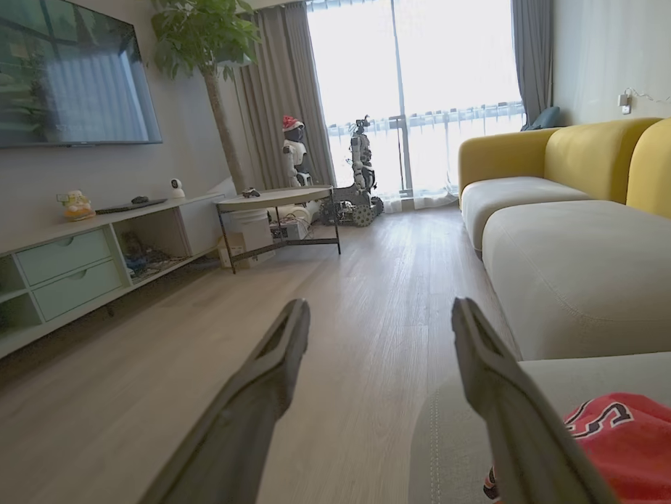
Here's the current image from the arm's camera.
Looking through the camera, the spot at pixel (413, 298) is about 159 cm away.
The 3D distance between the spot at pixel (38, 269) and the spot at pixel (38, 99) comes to 91 cm.
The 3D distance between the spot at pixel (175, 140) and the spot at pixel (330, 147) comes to 158 cm.
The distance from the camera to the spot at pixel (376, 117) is 377 cm.
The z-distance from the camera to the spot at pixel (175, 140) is 282 cm.
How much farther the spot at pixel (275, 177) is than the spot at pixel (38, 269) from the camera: 231 cm.
